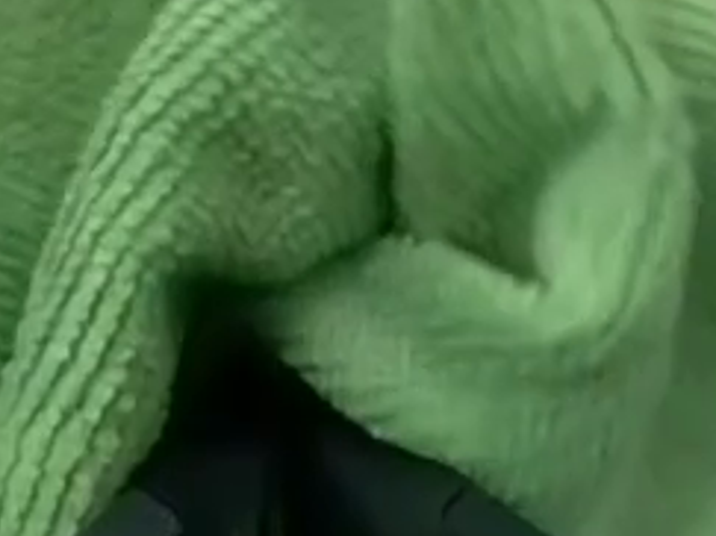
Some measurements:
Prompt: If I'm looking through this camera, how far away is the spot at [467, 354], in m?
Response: 0.083

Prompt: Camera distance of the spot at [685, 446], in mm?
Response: 114

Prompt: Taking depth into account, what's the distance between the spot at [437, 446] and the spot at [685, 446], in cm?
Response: 4.4

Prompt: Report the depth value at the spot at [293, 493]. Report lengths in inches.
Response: 3.4

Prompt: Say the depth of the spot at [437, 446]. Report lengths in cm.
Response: 8.2

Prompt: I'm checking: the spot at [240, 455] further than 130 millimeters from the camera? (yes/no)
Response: No.

